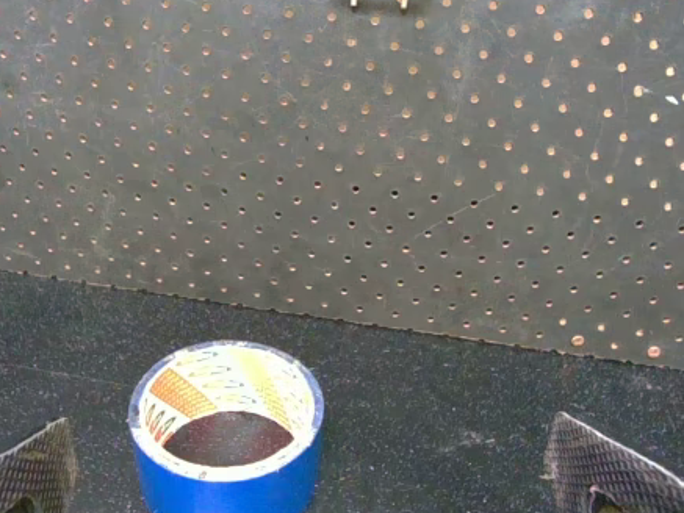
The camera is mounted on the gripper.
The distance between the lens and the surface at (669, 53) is 29.1cm.
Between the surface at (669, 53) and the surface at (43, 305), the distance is 43.4cm.
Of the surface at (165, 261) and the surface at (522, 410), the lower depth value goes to the surface at (522, 410).
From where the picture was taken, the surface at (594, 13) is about 28.6cm away.
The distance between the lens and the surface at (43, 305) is 36.7cm.
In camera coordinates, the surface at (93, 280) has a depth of 39.7cm.
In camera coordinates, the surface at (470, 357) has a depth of 36.6cm.
